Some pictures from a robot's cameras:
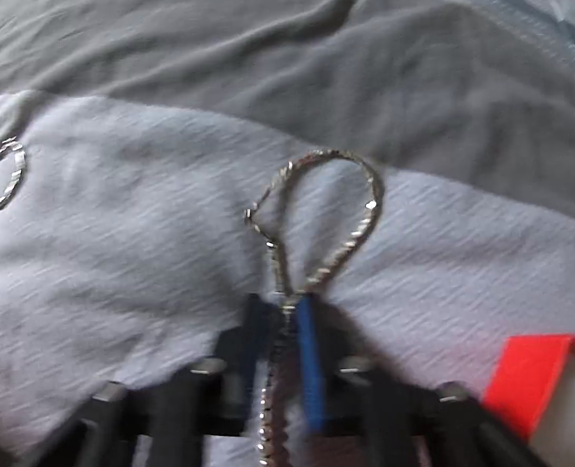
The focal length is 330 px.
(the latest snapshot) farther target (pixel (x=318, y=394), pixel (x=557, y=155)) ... pixel (x=557, y=155)
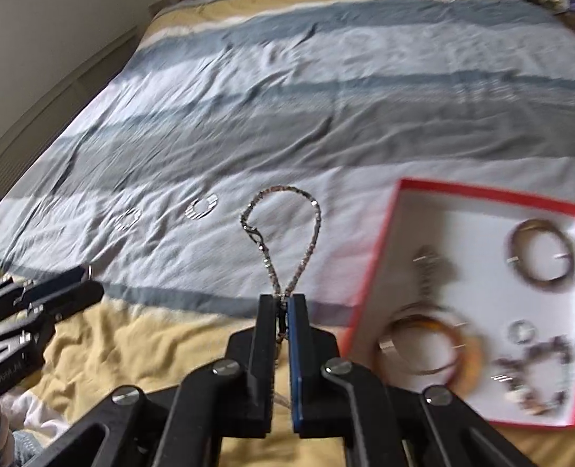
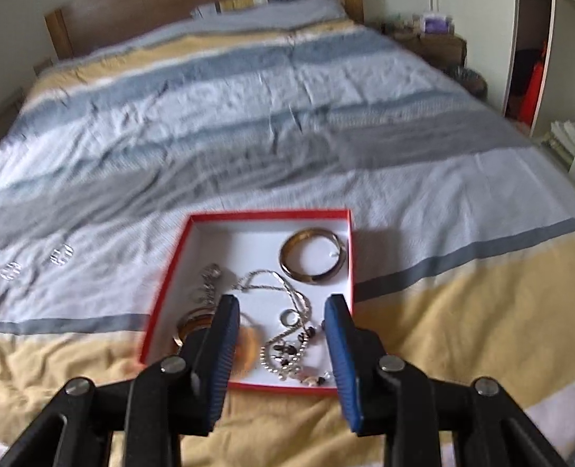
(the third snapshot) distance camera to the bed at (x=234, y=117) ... 26.4 in
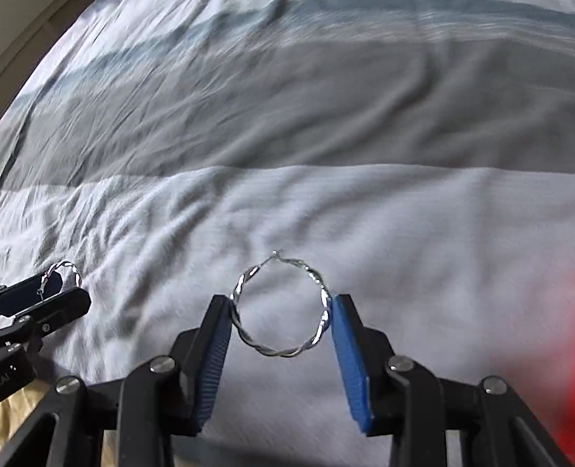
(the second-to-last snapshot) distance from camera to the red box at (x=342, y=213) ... 14.6 in
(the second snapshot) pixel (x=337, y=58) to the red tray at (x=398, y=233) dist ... 19.2 in
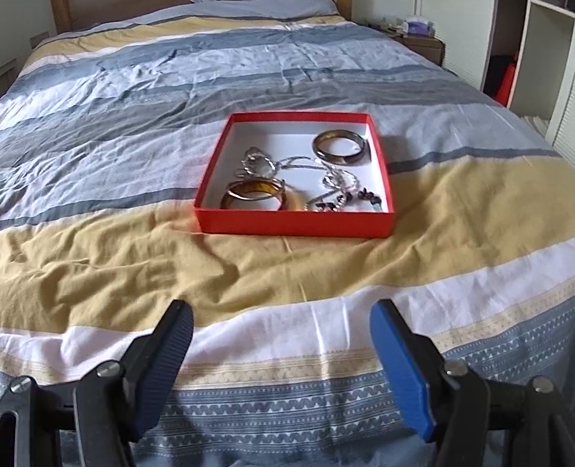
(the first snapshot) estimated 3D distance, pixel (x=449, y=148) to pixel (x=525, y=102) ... 3.0 in
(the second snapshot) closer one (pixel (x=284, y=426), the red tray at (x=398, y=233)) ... pixel (x=284, y=426)
